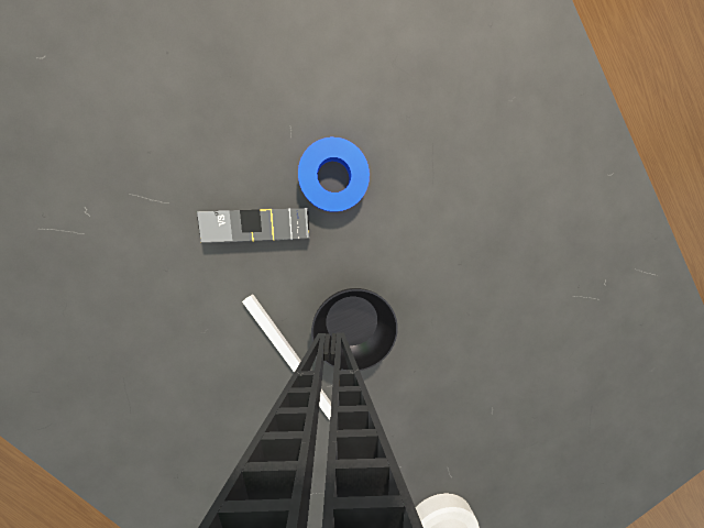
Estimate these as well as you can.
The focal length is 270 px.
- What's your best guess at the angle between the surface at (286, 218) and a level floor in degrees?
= 0
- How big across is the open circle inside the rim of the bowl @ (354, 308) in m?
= 0.08
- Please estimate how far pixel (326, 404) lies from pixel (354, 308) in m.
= 0.11
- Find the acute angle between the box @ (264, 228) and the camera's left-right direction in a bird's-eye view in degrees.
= 2
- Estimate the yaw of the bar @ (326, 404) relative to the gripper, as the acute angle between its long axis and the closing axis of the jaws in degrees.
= 60
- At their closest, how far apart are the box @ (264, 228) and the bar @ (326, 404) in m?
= 0.06
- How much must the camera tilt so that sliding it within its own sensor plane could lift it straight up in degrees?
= 78
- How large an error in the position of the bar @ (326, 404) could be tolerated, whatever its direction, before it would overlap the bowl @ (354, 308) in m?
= 0.03
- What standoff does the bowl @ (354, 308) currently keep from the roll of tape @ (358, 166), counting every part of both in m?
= 0.08
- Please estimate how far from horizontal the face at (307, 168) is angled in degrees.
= 0
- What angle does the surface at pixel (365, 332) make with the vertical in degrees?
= 89
